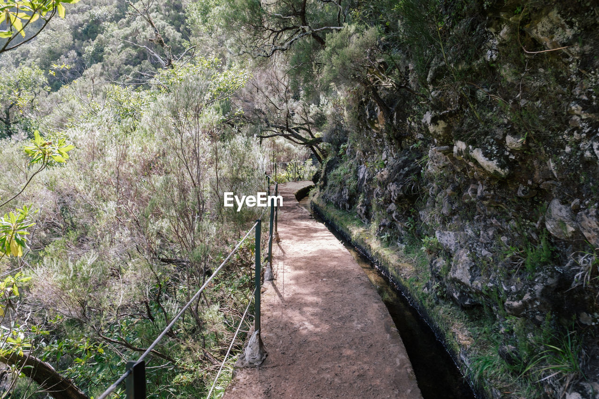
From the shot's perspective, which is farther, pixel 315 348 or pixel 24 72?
pixel 24 72

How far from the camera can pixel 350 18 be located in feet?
25.2

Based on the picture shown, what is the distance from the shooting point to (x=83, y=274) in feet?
13.1

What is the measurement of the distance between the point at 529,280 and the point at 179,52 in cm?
3125

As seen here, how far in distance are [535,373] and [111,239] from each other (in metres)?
5.69

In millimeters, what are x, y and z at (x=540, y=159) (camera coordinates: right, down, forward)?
(2250, -372, 3057)

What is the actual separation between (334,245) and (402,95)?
11.7 feet

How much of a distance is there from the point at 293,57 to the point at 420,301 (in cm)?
783

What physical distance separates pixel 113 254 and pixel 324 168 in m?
9.91

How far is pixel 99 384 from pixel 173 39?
104 feet

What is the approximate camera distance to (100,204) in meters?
5.65

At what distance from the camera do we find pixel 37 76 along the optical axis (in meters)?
14.7

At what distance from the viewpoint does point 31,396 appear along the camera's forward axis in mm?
4594

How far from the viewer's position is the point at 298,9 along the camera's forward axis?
900 cm

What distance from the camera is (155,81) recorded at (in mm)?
9852

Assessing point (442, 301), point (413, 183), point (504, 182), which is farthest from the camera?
point (413, 183)

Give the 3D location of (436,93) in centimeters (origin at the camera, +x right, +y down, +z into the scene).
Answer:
(189, -145, 450)

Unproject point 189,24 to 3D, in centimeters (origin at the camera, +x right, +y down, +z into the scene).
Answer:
(-645, -1031, 1922)

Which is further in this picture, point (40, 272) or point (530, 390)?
point (40, 272)

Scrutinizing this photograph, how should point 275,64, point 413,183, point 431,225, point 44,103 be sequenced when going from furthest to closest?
point 44,103 > point 275,64 > point 413,183 > point 431,225

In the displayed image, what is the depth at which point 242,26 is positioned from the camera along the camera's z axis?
9.16m

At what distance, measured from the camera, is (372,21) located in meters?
6.99

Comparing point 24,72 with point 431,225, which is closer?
point 431,225
